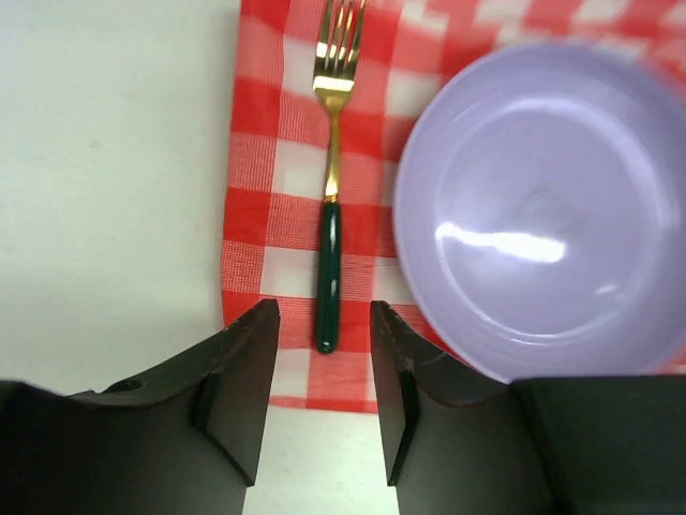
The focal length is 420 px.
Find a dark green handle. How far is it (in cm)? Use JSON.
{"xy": [327, 319], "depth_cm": 22.7}
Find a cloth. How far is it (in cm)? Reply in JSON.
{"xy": [420, 42], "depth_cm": 24.5}
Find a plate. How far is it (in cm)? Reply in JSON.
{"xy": [539, 204], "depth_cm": 25.7}
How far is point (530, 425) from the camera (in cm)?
3.5
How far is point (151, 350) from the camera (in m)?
0.239
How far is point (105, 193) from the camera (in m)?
0.239
